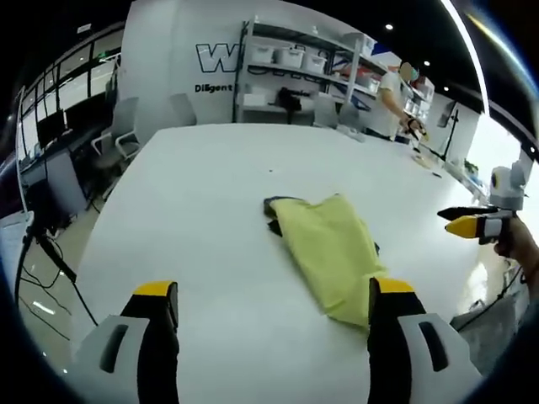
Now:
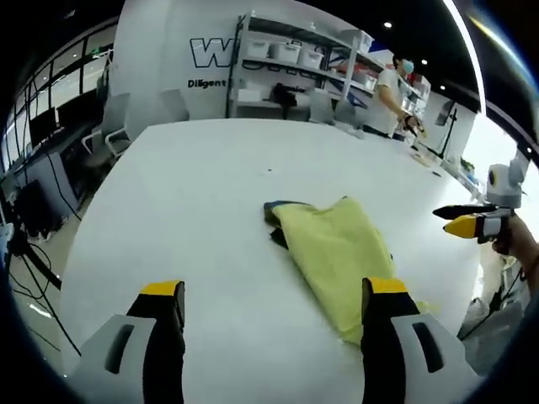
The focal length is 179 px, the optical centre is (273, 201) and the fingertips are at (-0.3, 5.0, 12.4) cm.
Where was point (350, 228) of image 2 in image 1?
[338, 220]
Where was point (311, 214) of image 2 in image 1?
[304, 208]
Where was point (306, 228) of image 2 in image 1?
[299, 220]
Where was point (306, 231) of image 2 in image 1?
[300, 223]
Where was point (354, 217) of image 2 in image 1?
[341, 210]
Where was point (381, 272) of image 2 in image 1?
[366, 260]
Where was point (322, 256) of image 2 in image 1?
[312, 244]
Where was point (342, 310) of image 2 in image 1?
[328, 289]
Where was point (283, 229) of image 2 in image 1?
[279, 221]
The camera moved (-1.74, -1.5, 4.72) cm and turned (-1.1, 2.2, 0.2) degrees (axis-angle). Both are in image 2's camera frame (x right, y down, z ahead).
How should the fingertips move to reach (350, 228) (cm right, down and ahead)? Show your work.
Match in image 1: (338, 220)
Lens distortion: too large to triangulate
Depth ≈ 27.6 cm
Right of the camera ≈ 12.8 cm
Down from the camera ≈ 4.4 cm
From the fingertips = (right, down, depth) - fingertips = (12.8, 4.4, 27.6) - (-0.3, 5.0, 12.4) = (13.1, -0.6, 15.2) cm
Between the fingers? no
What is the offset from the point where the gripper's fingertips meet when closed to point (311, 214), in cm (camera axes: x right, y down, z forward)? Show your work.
Match in image 1: (304, 208)
Lens distortion: small
Corrected for the turn = (304, 208) rotated by (1.1, -2.2, -0.2) degrees = (297, 204)
Parallax in x = 297 - 311 = -14 px
Pixels from centre = 297 - 273 = 24 px
Depth = (focal length × move right - pixels from centre × move ahead) / parallax = (179 × (-1.74) - 24 × 4.72) / (-14) = (-311.46 - 113.28) / (-14) = -424.74 / (-14) = 30.3 cm
Right of the camera = (x - centre x) × depth / focal length = (311 - 273) × 30.3 / 179 = 6.4 cm
Down from the camera = (y - centre y) × depth / focal length = (214 - 201) × 30.3 / 179 = 2.2 cm
From the fingertips = (right, down, depth) - fingertips = (6.4, 2.2, 30.3) - (-0.3, 5.0, 12.4) = (6.7, -2.8, 17.9) cm
Between the fingers? no
